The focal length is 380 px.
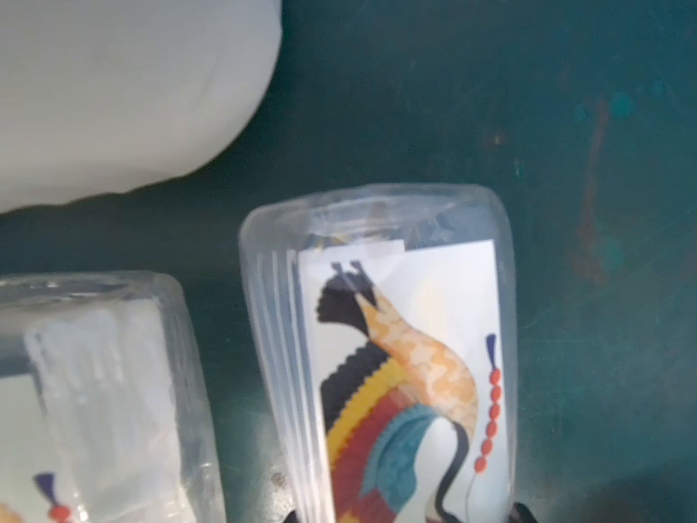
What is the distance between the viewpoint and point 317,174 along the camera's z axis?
128 mm

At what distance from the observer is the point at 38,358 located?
0.267 feet

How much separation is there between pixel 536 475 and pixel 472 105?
130 millimetres

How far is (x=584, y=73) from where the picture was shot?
0.120 meters

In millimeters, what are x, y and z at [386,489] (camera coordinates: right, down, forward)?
(8, 46, 77)

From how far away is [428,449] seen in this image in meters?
0.077

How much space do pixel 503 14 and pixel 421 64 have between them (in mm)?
30

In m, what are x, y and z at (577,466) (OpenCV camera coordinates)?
(0.091, 0.076, 0.132)

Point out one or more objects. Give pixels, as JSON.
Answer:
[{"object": "bin", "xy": [47, 83]}]

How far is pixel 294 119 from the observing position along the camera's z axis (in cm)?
12.7

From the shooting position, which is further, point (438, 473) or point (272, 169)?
point (272, 169)

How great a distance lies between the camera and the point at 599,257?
0.124 metres

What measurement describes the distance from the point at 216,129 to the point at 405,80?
2.32 inches

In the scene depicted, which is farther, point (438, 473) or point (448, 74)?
point (448, 74)

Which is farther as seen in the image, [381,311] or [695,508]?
[695,508]

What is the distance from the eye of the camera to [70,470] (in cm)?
8.3

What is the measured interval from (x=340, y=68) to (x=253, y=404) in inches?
4.28

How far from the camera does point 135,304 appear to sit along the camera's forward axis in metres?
0.096
